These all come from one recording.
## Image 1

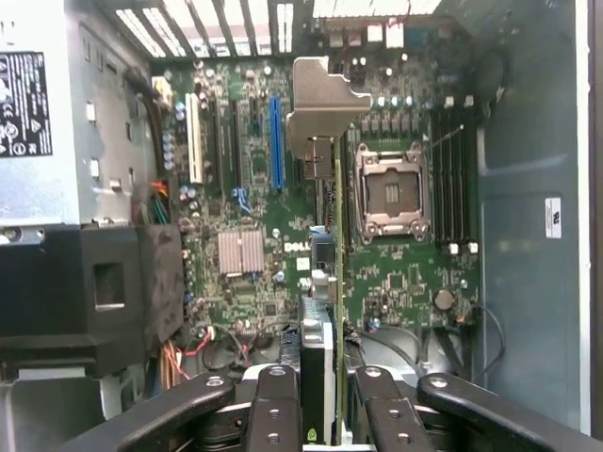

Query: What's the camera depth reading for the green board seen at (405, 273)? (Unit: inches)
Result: 15.6
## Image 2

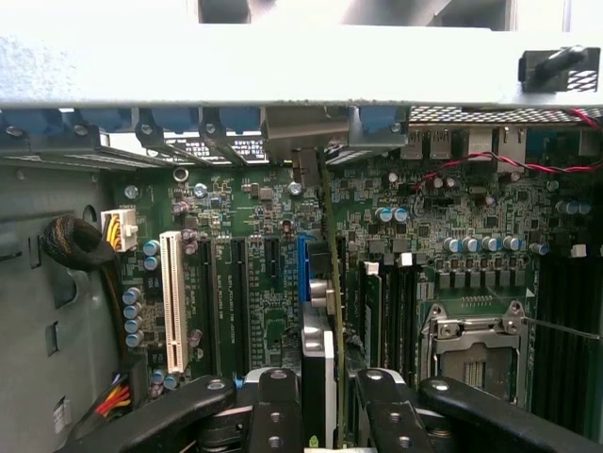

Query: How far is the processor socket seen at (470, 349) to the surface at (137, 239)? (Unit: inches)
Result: 9.2
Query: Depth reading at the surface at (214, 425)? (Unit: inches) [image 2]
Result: 3.6
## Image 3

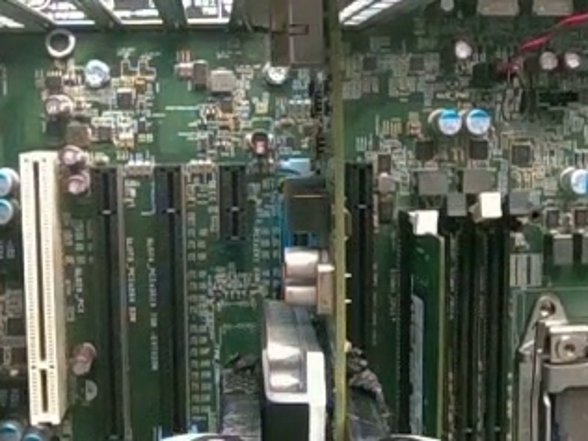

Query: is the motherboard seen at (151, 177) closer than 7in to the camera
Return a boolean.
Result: False
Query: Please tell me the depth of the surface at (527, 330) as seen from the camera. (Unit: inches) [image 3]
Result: 10.4
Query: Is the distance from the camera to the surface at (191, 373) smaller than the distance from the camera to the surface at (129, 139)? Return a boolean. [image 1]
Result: False
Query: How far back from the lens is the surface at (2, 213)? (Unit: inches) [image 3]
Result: 9.2
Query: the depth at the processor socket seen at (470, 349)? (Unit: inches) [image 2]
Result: 10.0
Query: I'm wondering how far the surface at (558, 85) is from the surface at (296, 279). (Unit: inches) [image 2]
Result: 7.2
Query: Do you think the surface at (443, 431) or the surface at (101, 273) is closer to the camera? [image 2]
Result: surface at (443, 431)
